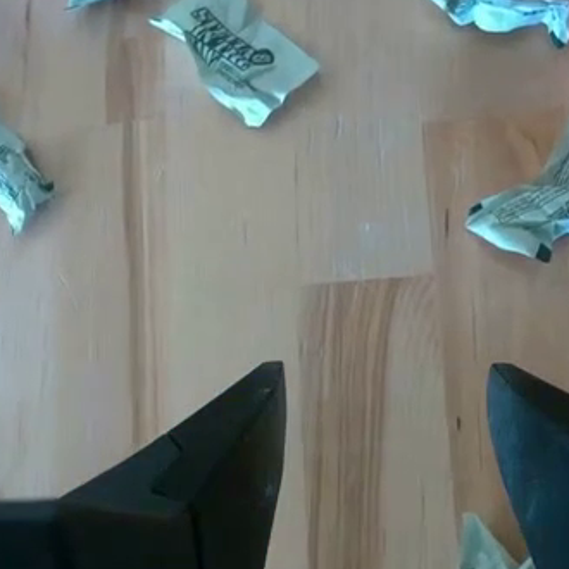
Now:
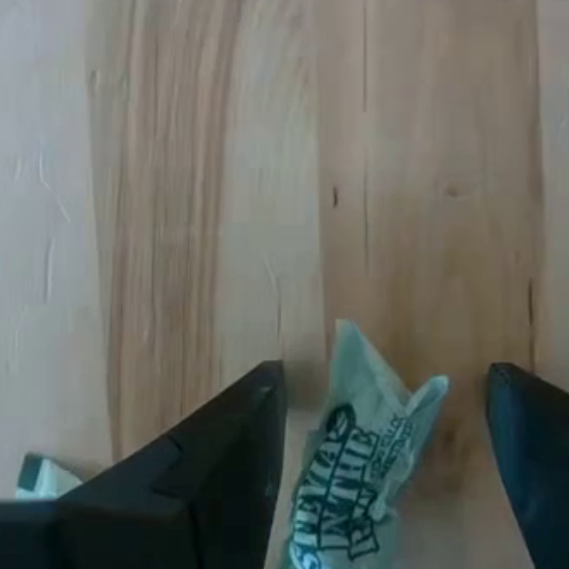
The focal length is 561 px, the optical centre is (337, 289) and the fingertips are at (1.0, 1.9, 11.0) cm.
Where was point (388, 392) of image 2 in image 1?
[501, 564]
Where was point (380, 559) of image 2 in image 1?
out of view
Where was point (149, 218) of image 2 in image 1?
[336, 433]
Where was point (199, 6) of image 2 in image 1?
[367, 300]
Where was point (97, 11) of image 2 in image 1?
[305, 305]
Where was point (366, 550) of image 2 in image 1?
out of view
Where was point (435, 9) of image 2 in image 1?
[520, 295]
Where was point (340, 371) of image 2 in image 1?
[467, 549]
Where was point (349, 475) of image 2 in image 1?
out of view
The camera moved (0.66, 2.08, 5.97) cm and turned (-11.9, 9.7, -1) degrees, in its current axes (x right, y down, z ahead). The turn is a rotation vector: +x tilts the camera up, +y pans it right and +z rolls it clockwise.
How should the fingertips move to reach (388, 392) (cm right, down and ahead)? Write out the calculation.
Match in image 1: (501, 564)
Lens distortion: small, but the point shifts too little to triangulate reliably
Estimated depth: about 10.1 cm
Right of the camera = (x - centre x) * depth / focal length = (388 - 337) * 10.1 / 561 = 0.9 cm
Down from the camera = (y - centre y) * depth / focal length = (392 - 289) * 10.1 / 561 = 1.9 cm
From the fingertips = (right, down, depth) - fingertips = (0.9, 1.9, 10.1) - (1.0, 1.9, 11.0) = (-0.1, 0.0, -0.9) cm
Between the fingers? yes
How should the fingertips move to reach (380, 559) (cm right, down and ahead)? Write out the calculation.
Match in image 1: out of view, so can't triangulate
Estimated depth: about 10.1 cm
Right of the camera = (x - centre x) * depth / focal length = (380 - 337) * 10.1 / 561 = 0.8 cm
Down from the camera = (y - centre y) * depth / focal length = (559 - 289) * 10.1 / 561 = 4.9 cm
From the fingertips = (right, down, depth) - fingertips = (0.8, 4.9, 10.1) - (1.0, 1.9, 11.0) = (-0.2, 3.0, -0.9) cm
Between the fingers? no
